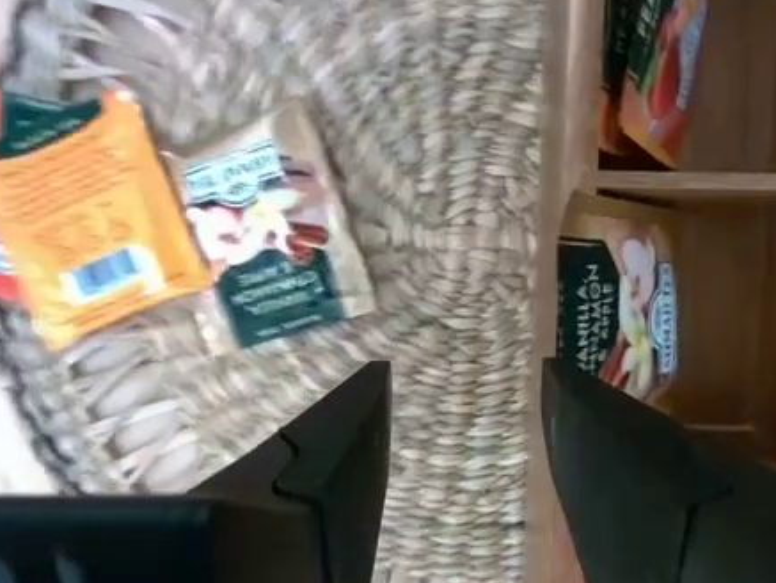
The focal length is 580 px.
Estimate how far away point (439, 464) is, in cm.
20.7
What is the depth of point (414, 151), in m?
0.198
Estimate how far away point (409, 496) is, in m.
0.209
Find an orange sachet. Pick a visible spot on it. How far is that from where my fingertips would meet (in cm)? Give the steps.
Where the fingertips would meet: pixel (470, 388), depth ≈ 11.0 cm
Orange sachet: pixel (77, 194), depth ≈ 19.9 cm
Forward = object depth - fingertip depth = 19.9 - 11.0 = 8.9 cm
Right of the fingertips ≈ -12.9 cm
Down from the fingertips ≈ -5.2 cm
Straight-line distance = √(forward² + right² + down²) = √(8.9² + (-12.9)² + (-5.2)²) = 16.5 cm
